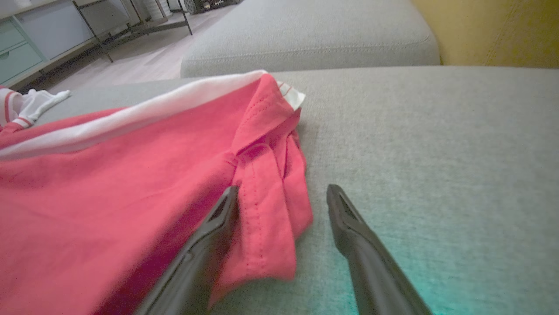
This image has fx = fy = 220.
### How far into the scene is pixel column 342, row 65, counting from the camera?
~40 cm

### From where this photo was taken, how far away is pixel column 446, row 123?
~14 cm

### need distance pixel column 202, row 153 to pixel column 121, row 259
~7 cm

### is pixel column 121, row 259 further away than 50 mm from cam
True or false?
true

